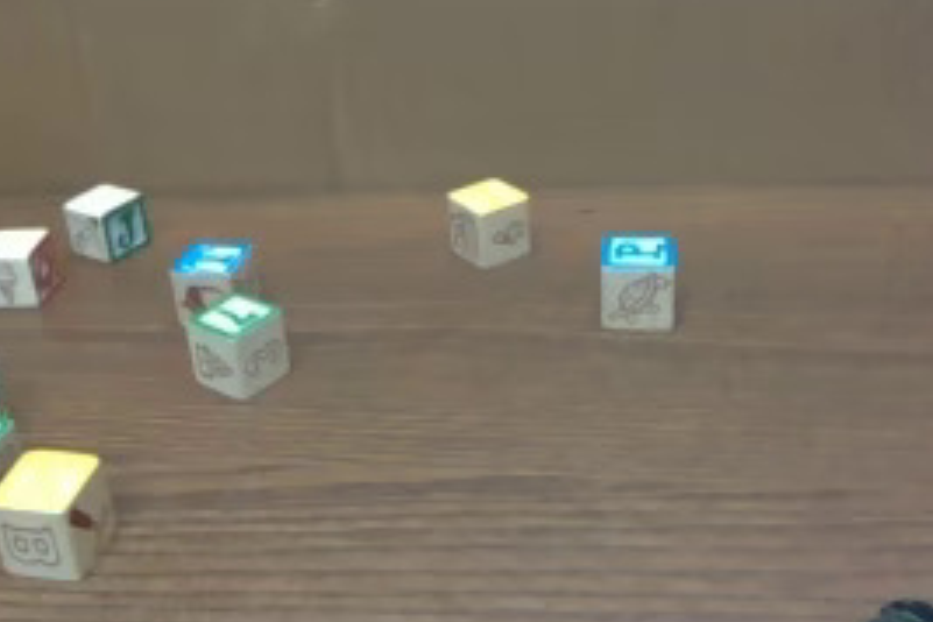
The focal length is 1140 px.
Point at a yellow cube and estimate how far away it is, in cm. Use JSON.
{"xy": [47, 511], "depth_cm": 37.0}
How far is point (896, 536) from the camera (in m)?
0.35
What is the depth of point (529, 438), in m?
0.42
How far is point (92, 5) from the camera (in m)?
0.65
